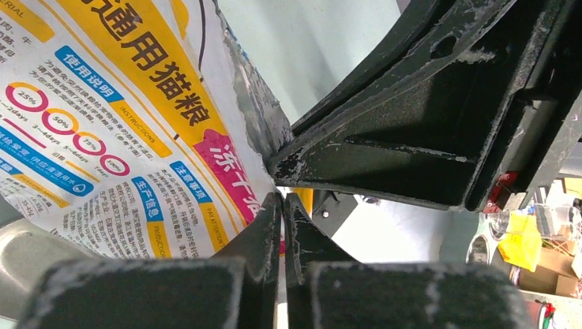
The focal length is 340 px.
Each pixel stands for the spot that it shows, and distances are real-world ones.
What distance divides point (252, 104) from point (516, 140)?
97 millimetres

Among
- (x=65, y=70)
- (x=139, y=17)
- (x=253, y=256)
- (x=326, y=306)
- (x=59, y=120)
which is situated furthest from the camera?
(x=59, y=120)

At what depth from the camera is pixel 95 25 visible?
142 millimetres

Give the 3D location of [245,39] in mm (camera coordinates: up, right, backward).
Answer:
(160, -58, -431)

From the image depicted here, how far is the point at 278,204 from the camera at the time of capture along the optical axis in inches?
5.03

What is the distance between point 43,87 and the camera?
0.17m

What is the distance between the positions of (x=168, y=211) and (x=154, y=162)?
3.3 centimetres

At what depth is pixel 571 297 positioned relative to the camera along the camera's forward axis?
302.7 cm

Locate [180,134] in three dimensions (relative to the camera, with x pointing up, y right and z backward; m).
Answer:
(0.016, -0.058, -0.176)

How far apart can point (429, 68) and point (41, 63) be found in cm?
17.0

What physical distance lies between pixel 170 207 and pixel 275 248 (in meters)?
0.14

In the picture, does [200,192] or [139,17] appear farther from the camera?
[200,192]

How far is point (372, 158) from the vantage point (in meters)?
0.14

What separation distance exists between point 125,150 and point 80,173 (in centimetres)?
4.0

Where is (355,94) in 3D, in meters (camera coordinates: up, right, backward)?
(0.028, 0.026, -0.135)

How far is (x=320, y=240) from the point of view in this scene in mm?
91

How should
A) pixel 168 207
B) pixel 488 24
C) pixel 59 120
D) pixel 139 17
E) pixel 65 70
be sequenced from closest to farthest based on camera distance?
1. pixel 488 24
2. pixel 139 17
3. pixel 65 70
4. pixel 59 120
5. pixel 168 207

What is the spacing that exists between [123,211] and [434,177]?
7.06 inches

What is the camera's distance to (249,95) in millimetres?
132

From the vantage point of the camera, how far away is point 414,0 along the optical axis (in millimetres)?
137

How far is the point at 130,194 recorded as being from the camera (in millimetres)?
210

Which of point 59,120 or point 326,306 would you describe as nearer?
point 326,306

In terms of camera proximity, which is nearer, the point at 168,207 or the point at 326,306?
the point at 326,306
